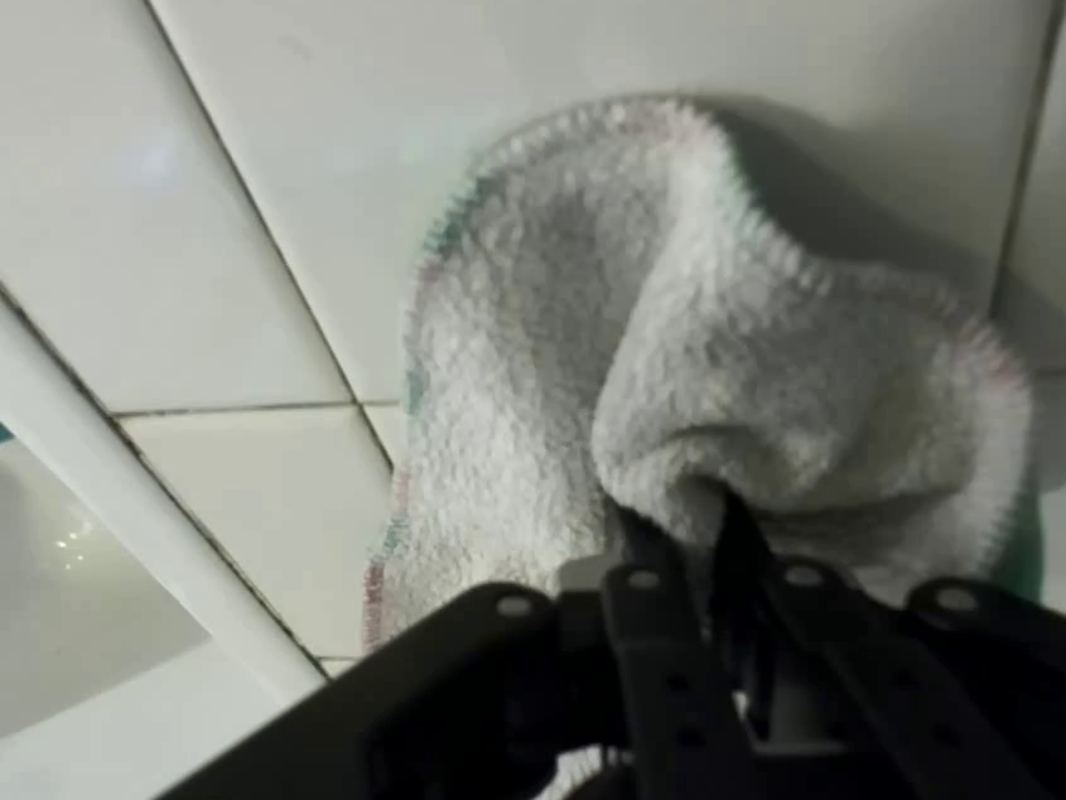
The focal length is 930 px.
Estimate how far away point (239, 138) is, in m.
0.139
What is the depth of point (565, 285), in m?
0.145
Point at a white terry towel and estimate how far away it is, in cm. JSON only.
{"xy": [705, 369], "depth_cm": 13.9}
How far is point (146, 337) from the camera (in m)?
0.179
